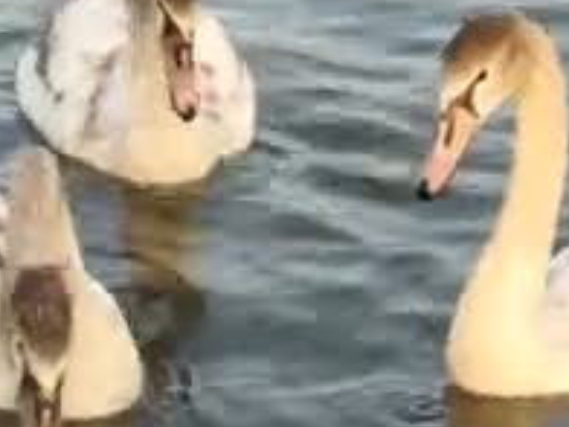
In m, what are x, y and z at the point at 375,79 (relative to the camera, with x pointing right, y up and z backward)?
(0.38, 0.55, -12.72)

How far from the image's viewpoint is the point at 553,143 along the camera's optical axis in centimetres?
952

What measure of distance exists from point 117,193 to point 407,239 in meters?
1.38

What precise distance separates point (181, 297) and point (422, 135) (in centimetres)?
195

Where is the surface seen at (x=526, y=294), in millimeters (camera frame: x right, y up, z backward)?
(742, -249, -9423)

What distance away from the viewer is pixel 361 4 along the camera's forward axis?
543 inches

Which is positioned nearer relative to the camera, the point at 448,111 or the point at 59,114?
the point at 448,111

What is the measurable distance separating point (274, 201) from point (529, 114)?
83.2 inches

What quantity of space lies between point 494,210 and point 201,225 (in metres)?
1.08

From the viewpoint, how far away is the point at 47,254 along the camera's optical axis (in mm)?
8831

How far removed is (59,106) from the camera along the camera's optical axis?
12.1m

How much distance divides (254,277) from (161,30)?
1.08m

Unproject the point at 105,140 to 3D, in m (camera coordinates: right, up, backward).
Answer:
(-0.69, 0.28, -11.87)

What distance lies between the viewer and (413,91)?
1253cm

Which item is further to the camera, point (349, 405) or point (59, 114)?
point (59, 114)

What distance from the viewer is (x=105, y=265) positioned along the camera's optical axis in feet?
35.7

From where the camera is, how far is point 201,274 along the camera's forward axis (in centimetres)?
1065

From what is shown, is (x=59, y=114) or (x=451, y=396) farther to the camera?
(x=59, y=114)

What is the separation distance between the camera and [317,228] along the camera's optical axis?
432 inches

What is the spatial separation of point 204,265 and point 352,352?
115 centimetres

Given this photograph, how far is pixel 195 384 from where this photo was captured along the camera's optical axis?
9551 mm
